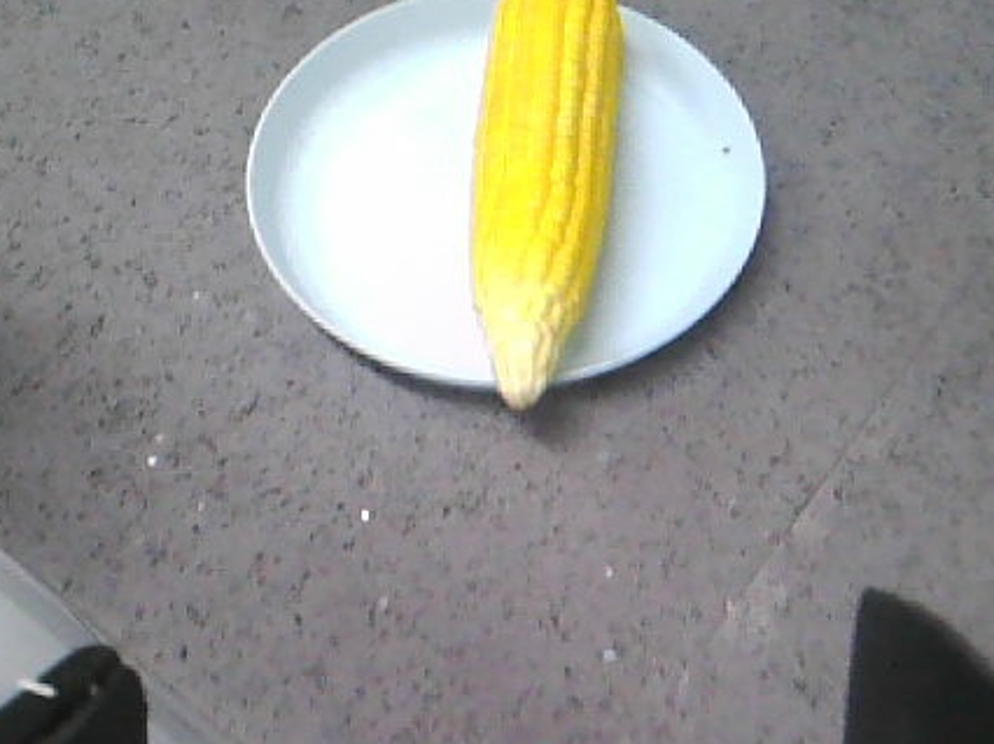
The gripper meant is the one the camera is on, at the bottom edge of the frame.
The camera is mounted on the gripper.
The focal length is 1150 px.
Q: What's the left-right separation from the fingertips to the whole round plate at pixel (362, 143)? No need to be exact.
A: Left by 5 centimeters.
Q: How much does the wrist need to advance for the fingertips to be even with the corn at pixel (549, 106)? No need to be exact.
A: 29 centimeters.
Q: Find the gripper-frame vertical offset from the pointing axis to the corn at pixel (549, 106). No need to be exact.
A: Up by 3 centimeters.
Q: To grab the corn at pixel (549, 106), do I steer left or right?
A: Right.
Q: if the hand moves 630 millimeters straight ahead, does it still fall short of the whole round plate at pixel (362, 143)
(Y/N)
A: N.
